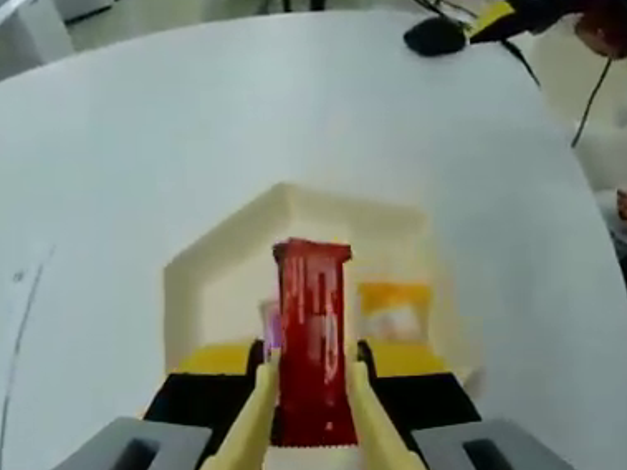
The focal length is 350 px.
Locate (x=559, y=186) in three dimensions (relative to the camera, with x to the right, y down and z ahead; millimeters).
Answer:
(243, -40, 281)

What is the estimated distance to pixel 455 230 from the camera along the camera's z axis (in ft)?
0.896

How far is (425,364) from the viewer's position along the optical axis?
0.089 meters

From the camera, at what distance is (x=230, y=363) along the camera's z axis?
0.302 ft

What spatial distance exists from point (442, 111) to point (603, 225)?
0.212 meters

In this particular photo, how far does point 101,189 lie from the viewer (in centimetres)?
33.4

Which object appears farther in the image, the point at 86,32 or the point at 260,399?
the point at 86,32

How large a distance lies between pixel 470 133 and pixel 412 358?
0.302 meters

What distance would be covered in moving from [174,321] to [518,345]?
248 mm

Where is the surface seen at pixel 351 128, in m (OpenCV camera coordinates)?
(0.039, -0.107, 0.341)

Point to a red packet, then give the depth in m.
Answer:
[313, 333], 0.136 m

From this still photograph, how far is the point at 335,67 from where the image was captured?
40.0 centimetres

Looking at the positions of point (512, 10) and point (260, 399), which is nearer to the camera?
point (260, 399)

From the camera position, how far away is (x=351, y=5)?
2.025 meters

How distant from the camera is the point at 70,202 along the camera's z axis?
1.079 ft

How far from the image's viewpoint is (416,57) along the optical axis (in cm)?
39.8

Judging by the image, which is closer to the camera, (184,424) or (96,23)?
(184,424)

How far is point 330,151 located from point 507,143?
0.186 meters
